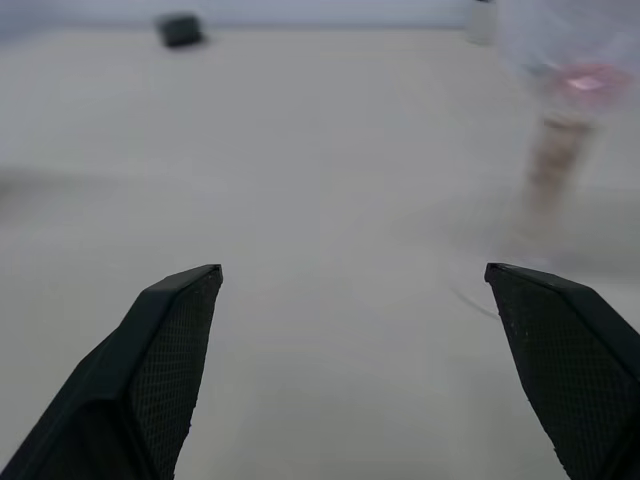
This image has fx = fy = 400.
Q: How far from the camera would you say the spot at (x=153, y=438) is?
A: Estimated at 62mm.
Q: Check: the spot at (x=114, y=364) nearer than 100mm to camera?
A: yes
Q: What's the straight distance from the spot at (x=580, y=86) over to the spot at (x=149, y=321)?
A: It's about 176mm.
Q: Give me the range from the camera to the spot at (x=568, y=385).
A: Depth: 70mm.
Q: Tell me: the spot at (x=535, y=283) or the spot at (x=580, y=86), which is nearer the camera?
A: Going with the spot at (x=535, y=283).
